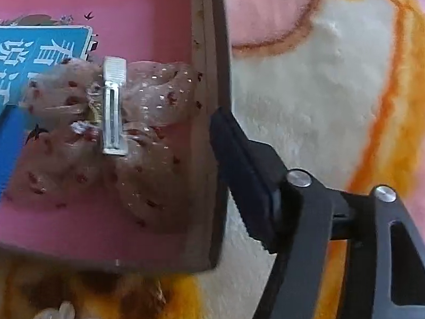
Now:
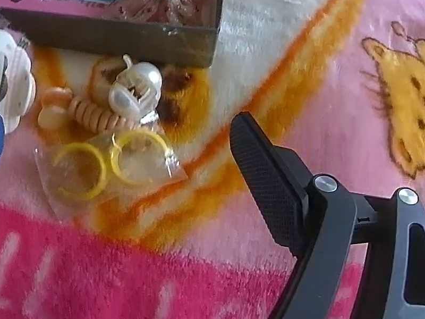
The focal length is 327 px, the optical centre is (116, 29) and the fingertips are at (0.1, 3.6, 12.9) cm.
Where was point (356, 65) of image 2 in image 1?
out of view
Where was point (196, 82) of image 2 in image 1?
[177, 305]
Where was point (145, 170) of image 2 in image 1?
out of view
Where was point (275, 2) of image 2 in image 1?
[317, 87]
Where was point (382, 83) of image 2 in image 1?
out of view
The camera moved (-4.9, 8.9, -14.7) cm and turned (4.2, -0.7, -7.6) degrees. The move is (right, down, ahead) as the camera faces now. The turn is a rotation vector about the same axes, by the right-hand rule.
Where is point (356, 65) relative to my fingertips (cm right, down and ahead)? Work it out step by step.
In image 1: out of view, so can't triangulate
Depth ≈ 22.7 cm
Right of the camera ≈ 20.8 cm
Down from the camera ≈ 3.1 cm
Offset = (right, down, depth) - fingertips = (20.8, 3.1, 22.7) - (0.1, 3.6, 12.9) = (20.7, -0.5, 9.8) cm
Between the fingers? no
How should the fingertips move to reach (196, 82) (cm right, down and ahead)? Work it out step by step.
In image 1: (177, 305)
Lens distortion: too large to triangulate
Depth ≈ 23.8 cm
Right of the camera ≈ 6.0 cm
Down from the camera ≈ 3.9 cm
Offset = (right, down, depth) - fingertips = (6.0, 3.9, 23.8) - (0.1, 3.6, 12.9) = (5.9, 0.3, 10.9) cm
Between the fingers? no
